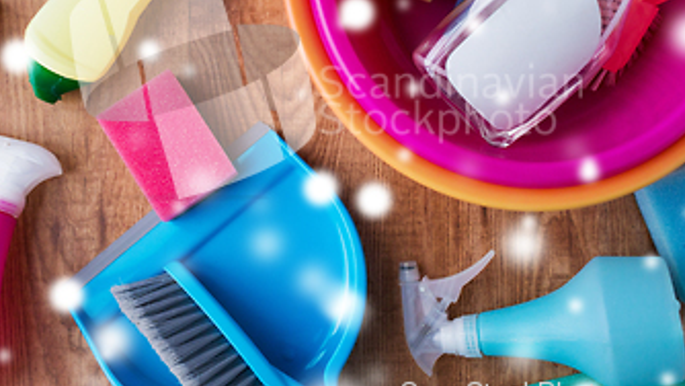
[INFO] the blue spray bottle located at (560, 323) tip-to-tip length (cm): 18.5
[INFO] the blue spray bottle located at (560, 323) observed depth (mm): 554
